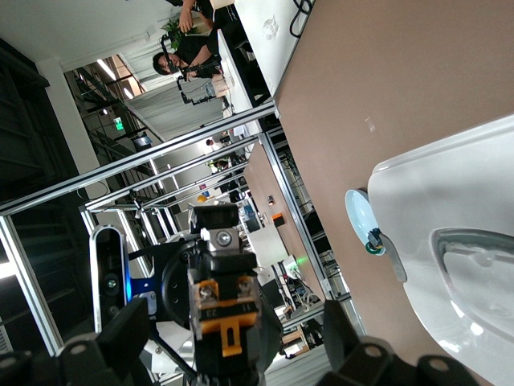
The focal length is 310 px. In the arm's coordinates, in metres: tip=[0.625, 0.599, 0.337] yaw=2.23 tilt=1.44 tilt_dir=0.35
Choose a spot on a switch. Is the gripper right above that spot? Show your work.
Switch: at (226, 310)
Spot straight below the gripper: (238, 307)
Error right in the picture ≈ -0.002 m
Error up in the picture ≈ 0.005 m
Picture right, in the arm's axes = (cos(yaw), sin(yaw)) = (cos(2.23), sin(2.23)) = (-0.612, 0.790)
Picture up, in the arm's axes = (-sin(yaw), cos(yaw)) = (-0.790, -0.612)
Move = error right * picture right + error up * picture up = -0.002 * (-0.612, 0.790) + 0.005 * (-0.790, -0.612) = (-0.003, -0.005) m
New position = tip + move = (0.625, 0.599) + (-0.003, -0.005) = (0.622, 0.594) m
Distance to move = sqrt((-0.003)^2 + (-0.005)^2) = 0.006 m
Lined up (within 0.02 m)? 0.006 < 0.02, so yes
